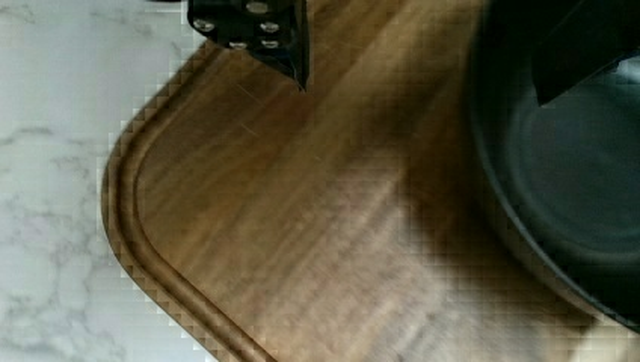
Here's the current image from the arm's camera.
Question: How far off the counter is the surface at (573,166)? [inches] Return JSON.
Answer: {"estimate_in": 0.6}

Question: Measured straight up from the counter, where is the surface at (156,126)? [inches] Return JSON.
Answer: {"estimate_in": 0.6}

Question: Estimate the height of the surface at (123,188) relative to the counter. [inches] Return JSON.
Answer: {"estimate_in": 0.6}

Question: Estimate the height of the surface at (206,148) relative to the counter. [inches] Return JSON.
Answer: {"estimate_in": 0.6}

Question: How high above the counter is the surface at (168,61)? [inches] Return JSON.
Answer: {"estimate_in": 0.0}

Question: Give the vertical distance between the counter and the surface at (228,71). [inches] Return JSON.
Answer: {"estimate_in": 0.6}

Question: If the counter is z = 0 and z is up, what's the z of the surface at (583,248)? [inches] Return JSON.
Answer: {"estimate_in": 0.6}

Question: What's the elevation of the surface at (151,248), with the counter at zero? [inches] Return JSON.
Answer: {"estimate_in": 0.6}

